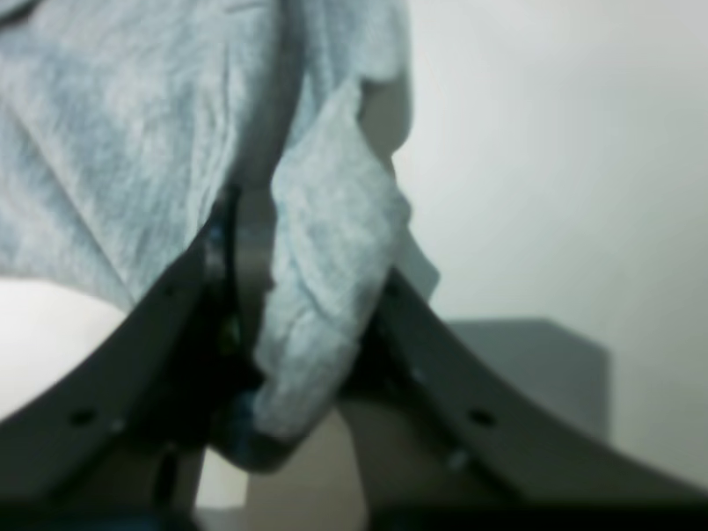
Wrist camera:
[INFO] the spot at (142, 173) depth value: 5.0 in.
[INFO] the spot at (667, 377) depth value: 4.6 in.
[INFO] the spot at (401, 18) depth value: 4.8 in.
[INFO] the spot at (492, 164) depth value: 4.7 in.
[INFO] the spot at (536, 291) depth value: 4.7 in.
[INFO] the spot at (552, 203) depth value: 4.7 in.
